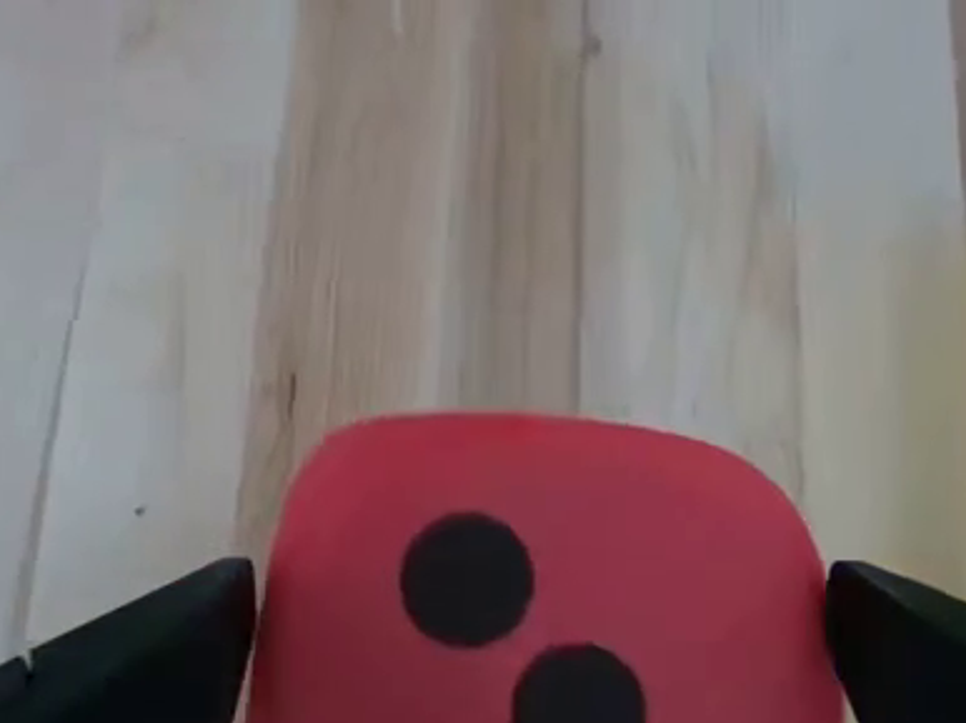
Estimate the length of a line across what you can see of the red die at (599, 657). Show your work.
True size ≈ 7.2 cm
Edge pixels: (256, 657), (824, 657)
Size in pixels = 824 - 256 = 568 px
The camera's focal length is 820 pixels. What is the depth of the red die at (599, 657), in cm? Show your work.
Distance from the camera = focal length · true size / size in pixels = 820 · 7.2 / 568 = 10.4 cm
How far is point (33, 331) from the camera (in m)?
0.19
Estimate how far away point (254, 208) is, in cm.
20.1
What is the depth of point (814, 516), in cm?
18.9
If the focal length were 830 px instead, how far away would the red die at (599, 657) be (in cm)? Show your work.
Distance from the camera = focal length · true size / size in pixels = 830 · 7.2 / 568 = 10.5 cm
